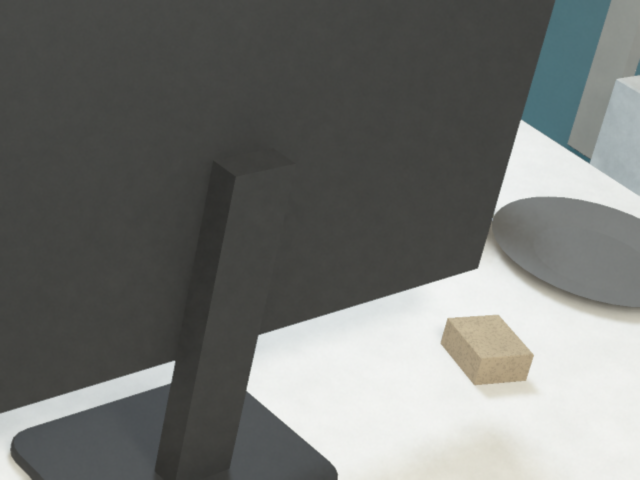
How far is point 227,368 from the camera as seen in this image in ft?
3.922

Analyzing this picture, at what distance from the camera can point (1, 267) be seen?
1029mm

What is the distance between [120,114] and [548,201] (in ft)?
2.776

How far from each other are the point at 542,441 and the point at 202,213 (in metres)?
0.429

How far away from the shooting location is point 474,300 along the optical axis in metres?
1.591

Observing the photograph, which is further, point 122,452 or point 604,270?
point 604,270

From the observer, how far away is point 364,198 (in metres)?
1.251

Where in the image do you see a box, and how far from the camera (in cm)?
[486, 349], 145.6 cm

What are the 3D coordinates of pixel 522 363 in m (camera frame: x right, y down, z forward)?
(0.183, 0.112, 1.465)

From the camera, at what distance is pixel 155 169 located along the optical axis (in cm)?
108.0

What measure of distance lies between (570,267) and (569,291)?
0.075 metres

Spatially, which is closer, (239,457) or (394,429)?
(239,457)

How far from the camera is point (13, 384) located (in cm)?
108.9

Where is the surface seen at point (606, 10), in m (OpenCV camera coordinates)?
(0.928, -0.744, 5.240)

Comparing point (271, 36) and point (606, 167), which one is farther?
point (606, 167)

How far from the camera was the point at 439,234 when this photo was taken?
4.414ft

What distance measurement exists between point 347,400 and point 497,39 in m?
0.342

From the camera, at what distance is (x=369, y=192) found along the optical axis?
125.2 cm
